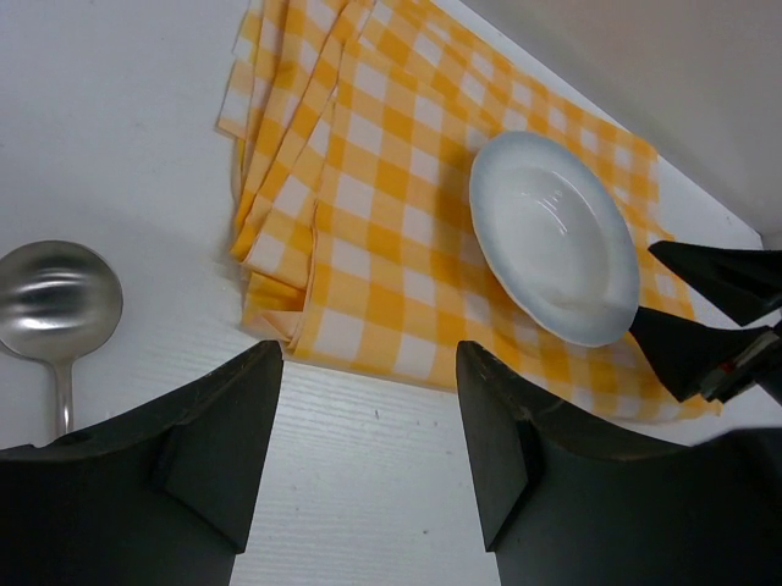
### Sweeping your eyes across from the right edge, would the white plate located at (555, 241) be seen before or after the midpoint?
Before

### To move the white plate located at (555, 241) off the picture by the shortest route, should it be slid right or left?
Right

